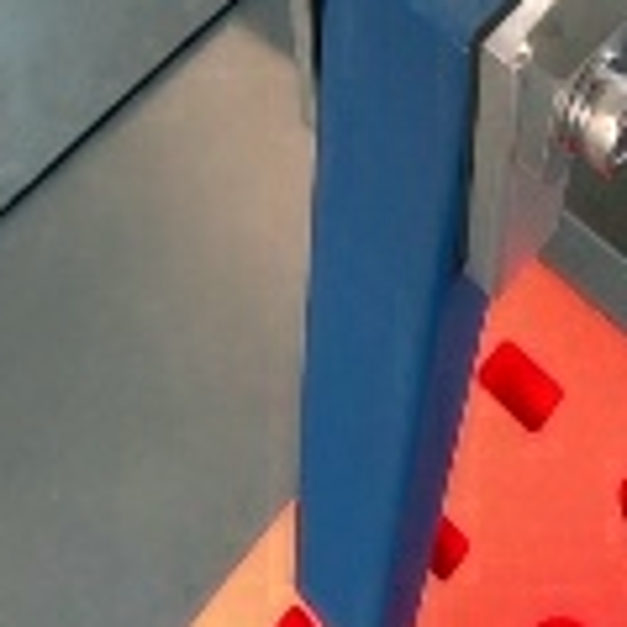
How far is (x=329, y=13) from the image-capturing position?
0.428 ft

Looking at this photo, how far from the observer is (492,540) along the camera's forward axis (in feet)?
1.120

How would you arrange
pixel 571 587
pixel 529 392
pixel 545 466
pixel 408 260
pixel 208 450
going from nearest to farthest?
1. pixel 408 260
2. pixel 571 587
3. pixel 545 466
4. pixel 529 392
5. pixel 208 450

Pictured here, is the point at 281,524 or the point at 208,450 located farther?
the point at 208,450

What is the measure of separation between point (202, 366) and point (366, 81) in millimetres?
338

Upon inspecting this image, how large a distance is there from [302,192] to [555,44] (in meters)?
0.401

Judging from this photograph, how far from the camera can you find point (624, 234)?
0.451 metres

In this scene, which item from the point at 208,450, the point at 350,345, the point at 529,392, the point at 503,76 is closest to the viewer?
the point at 503,76

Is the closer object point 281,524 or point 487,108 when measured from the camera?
point 487,108

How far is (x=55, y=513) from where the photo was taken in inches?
16.85

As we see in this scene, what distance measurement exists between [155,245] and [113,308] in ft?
0.128

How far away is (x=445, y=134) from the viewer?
0.399 feet

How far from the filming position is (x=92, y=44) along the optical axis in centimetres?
54.4

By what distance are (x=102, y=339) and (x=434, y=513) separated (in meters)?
0.320

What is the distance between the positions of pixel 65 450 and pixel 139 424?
39 millimetres

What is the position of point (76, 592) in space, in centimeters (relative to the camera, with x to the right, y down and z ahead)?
(-11.5, 10.2, 40.7)

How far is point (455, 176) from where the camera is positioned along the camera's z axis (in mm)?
125

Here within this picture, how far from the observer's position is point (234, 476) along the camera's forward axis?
0.424 meters

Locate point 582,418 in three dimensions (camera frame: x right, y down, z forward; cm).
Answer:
(12.1, 3.6, 36.1)

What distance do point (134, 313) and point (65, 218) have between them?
0.249 feet

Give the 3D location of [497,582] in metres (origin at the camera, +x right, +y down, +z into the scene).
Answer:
(0.076, 0.083, 0.334)

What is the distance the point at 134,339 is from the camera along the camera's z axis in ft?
1.543

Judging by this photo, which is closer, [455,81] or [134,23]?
[455,81]
